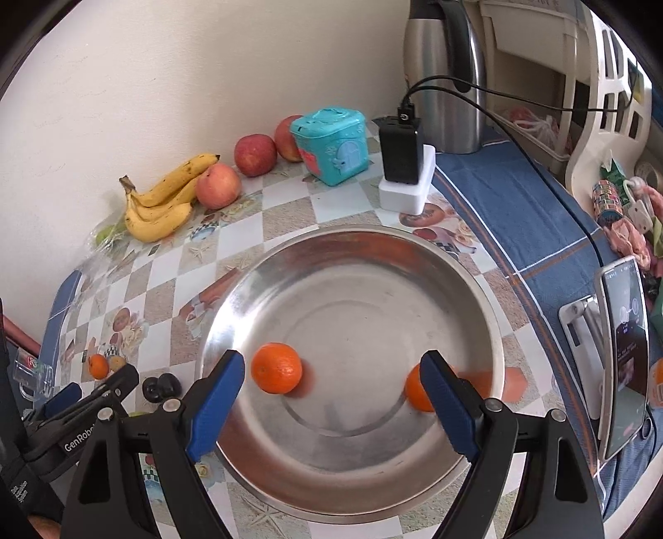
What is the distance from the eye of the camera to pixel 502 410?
6.3 centimetres

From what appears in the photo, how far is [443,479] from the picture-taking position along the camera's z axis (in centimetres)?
10.5

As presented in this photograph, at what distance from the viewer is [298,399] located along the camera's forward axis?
0.608ft

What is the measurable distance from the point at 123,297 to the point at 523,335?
522 mm

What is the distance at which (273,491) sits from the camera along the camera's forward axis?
12.5 centimetres

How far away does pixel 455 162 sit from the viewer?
29.7 cm

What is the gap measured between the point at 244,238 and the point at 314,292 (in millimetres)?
131

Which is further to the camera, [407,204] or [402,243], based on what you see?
[407,204]

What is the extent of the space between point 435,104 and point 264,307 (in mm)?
354

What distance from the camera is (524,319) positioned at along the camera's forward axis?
17.0 centimetres

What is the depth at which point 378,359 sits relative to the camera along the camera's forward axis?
0.622ft

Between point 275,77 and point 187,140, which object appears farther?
point 187,140

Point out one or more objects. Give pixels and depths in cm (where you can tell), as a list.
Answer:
- steel plate [356, 257]: 23.1 cm
- stand [586, 351]
- white box [403, 197]: 24.8 cm
- steel thermos [443, 119]: 28.3 cm

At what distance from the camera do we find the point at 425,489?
0.345ft

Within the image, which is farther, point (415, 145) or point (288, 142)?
point (288, 142)

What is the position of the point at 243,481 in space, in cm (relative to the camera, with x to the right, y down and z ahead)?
(-5.9, 13.3, 12.8)

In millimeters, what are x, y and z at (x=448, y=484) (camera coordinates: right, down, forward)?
(69, 116, 102)

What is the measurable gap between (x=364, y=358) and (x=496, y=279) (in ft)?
0.458
